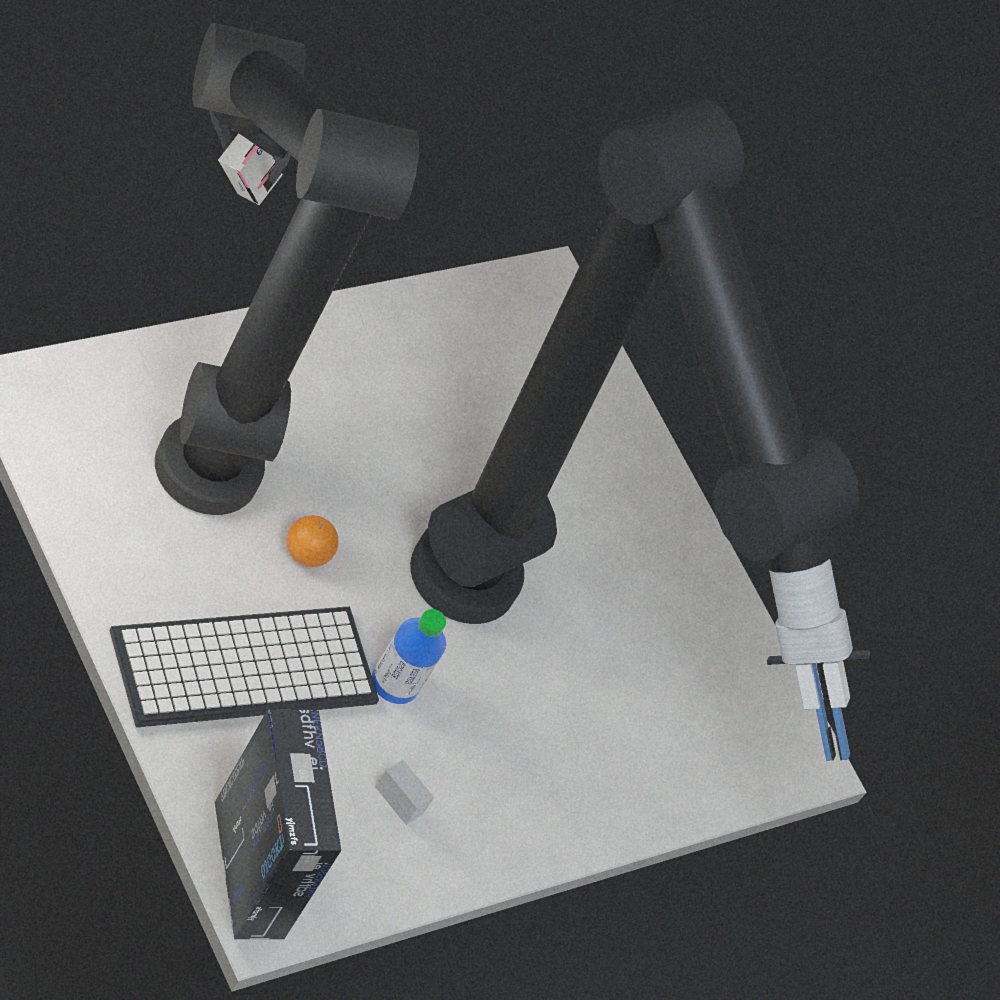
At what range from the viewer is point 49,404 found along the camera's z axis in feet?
13.915

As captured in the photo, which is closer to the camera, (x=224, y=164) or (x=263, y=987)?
(x=224, y=164)

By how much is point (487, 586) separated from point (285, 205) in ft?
5.174

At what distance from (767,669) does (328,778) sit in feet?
2.539

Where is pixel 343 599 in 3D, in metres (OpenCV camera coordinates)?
(-0.188, 0.119, 4.230)

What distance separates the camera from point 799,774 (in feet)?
14.168

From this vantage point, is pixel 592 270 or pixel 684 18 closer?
pixel 592 270

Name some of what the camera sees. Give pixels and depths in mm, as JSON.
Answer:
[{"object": "keyboard", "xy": [242, 665], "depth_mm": 4108}, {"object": "block", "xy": [404, 792], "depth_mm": 4059}]

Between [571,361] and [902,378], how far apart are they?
6.894ft

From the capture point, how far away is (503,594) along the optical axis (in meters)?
4.272

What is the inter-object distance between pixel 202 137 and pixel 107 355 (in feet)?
4.784

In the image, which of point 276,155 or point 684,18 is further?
point 684,18

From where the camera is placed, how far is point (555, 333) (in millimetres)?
3934

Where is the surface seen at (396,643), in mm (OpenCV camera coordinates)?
(-120, 167, 4106)

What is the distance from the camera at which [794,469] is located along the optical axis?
146.18 inches

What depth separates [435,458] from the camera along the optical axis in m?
4.397

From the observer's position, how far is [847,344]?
234.09 inches

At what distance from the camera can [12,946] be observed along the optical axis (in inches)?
188.72
